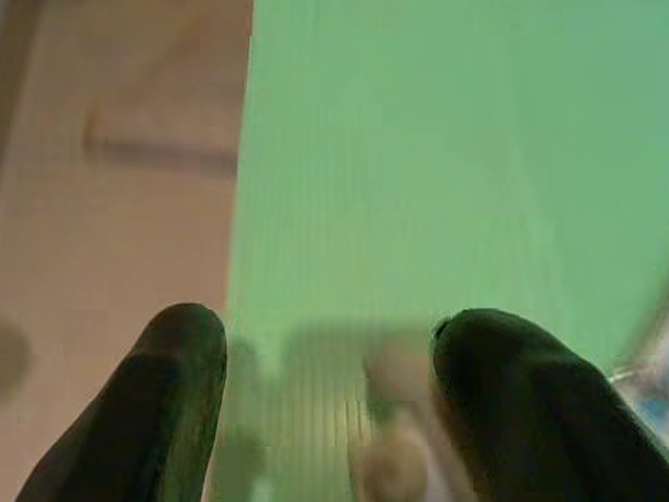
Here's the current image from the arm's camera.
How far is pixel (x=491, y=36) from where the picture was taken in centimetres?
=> 19.9 centimetres.
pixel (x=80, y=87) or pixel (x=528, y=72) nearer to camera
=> Pixel (x=528, y=72).
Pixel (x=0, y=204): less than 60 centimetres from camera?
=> No.
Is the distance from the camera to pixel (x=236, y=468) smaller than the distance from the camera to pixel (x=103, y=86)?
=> Yes.
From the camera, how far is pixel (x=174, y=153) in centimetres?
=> 83.0 centimetres.
